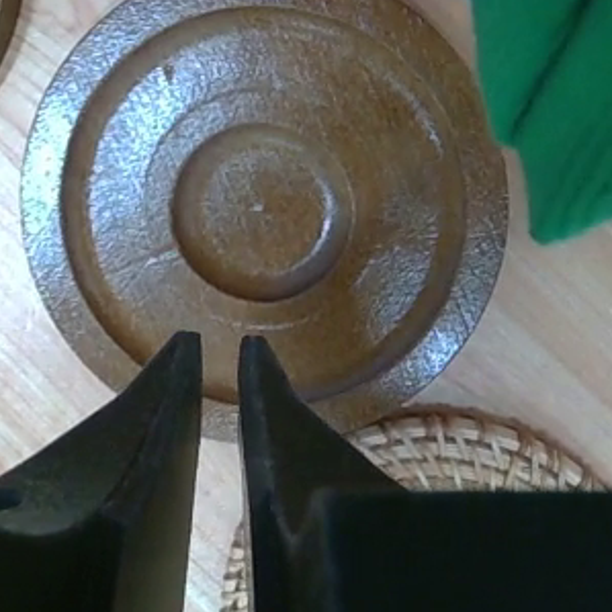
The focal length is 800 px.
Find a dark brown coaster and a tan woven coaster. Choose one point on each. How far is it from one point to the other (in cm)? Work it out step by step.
Dark brown coaster: pixel (265, 158), depth ≈ 18.2 cm
Tan woven coaster: pixel (436, 449), depth ≈ 19.2 cm
Gap across the image ≈ 8.1 cm
Depth gap = 19.2 - 18.2 = 1.0 cm
Distance = sqrt(gap across the image^2 + depth gap^2) = sqrt(8.1^2 + 1.0^2) = 8.2 cm
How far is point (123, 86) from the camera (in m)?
0.183
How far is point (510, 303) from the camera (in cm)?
18.8
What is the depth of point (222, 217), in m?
0.184
